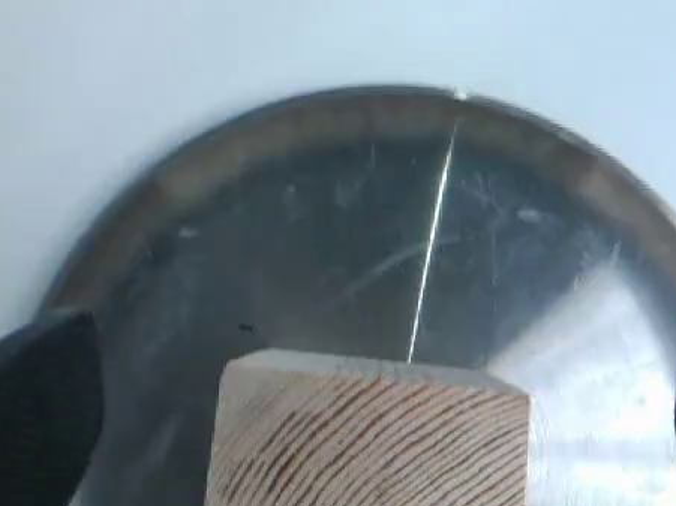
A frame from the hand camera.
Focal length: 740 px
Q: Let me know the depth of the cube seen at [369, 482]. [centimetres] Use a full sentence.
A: The depth of the cube seen at [369, 482] is 19.2 cm.
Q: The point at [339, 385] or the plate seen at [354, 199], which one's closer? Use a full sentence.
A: Comparing the plate seen at [354, 199] with the point at [339, 385], the nearer to the camera is the point at [339, 385].
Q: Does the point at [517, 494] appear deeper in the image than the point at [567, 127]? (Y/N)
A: N
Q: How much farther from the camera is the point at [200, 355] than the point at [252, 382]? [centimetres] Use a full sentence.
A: How much farther the point at [200, 355] is than the point at [252, 382] from the camera: 7.9 cm.
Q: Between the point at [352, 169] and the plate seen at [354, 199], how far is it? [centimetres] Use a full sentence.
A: The 3D distance between the plate seen at [354, 199] and the point at [352, 169] comes to 1.1 cm.
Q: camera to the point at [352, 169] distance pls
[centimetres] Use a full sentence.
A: The point at [352, 169] sits 27.5 cm from the camera.
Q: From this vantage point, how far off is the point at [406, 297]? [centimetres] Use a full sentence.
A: Along the camera's viewing axis, the point at [406, 297] is 27.3 cm out.
